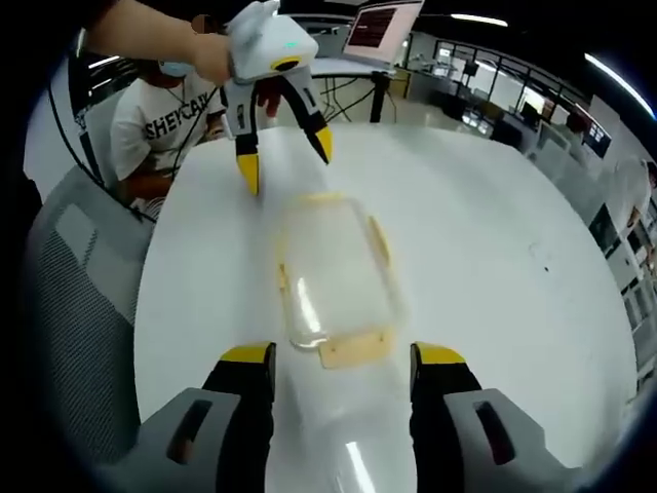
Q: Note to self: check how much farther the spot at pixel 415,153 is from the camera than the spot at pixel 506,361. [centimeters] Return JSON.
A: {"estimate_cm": 24.4}
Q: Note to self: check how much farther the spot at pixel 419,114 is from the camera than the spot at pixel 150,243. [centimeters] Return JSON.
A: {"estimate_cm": 294.0}
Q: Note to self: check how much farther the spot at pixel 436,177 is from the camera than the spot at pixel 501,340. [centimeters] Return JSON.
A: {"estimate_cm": 17.7}
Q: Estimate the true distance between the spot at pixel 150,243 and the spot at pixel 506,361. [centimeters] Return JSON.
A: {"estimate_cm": 46.8}
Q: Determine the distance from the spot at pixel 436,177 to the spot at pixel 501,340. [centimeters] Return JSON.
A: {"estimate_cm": 29.4}
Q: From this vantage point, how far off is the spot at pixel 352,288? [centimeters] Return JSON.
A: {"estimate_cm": 20.9}
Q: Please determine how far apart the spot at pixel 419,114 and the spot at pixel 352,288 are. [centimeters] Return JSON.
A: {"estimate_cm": 410.8}
